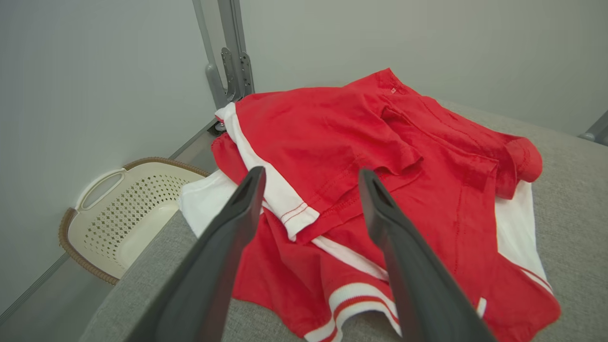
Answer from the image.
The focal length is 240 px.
Calculate the distance from the pale grey wall @ (95,70) to the garment @ (343,143). No need to be exact. Don't use digits.
forty-three centimetres
Calculate the distance from the surface at (153,153) to the grey metal post @ (236,60). No need to be exact. Don't use digits.
thirty-two centimetres
Calculate the distance from the surface at (177,95) to the surface at (389,227). No need to be exact. Don't use digits.
fifty-nine centimetres
Calculate the distance from the surface at (472,33) to the surface at (377,197). No need to be exact. Don't use digits.
forty-nine centimetres
Calculate the distance from the surface at (288,241) to the surface at (442,273). No need to be exact. Don't use digits.
ten centimetres
Tell me which of the surface at (389,227) and the grey metal post @ (236,60) sits nearer to the lens.
the surface at (389,227)
What's the camera depth reading for the garment @ (343,143)? No need to be exact. Don't use digits.
nineteen centimetres
Relative to the camera, is the surface at (288,241) nearer than the surface at (472,33)?
yes
